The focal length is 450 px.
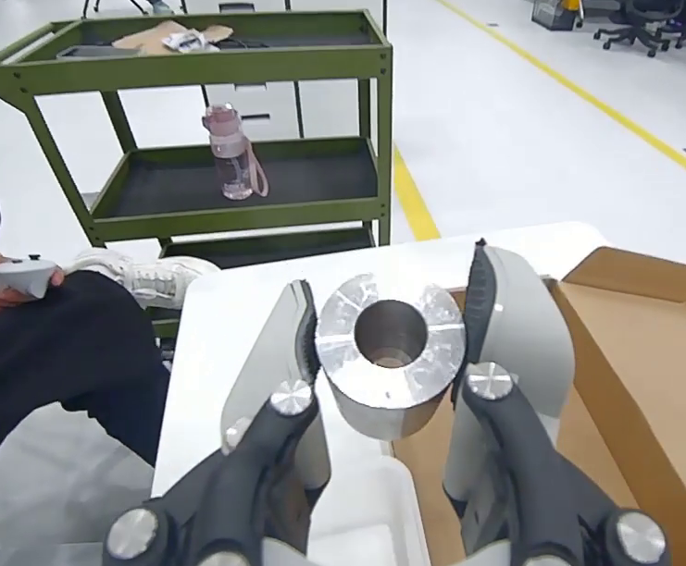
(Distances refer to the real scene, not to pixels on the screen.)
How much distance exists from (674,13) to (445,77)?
6.147 feet

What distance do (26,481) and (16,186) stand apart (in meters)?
1.432

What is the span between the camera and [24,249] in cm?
168.7

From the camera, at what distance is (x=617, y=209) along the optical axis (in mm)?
1587

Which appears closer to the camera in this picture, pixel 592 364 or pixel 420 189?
pixel 592 364

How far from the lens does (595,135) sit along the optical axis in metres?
2.047

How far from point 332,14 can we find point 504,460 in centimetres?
114.5

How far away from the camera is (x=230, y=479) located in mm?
75

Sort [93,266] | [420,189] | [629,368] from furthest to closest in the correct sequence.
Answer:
[420,189], [93,266], [629,368]

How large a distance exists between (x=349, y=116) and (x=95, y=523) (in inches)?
67.60

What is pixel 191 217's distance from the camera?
39.20 inches

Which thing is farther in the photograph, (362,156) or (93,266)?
(362,156)

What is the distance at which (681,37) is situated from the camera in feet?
9.928

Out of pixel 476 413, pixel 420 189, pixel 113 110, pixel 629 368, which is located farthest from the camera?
pixel 420 189

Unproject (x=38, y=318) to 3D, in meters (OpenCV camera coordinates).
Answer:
(-0.362, 0.042, 0.567)

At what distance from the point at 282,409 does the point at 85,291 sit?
65.5 cm

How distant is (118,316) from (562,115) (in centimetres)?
239.4

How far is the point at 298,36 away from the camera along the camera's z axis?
1030 mm

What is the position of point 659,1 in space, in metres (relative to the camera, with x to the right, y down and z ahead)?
(2.258, -2.057, 2.771)

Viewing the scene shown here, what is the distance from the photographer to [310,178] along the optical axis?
1149mm

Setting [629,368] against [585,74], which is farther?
[585,74]

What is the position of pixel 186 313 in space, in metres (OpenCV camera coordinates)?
(-0.197, 0.038, 0.587)

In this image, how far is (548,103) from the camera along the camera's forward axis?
7.760 feet
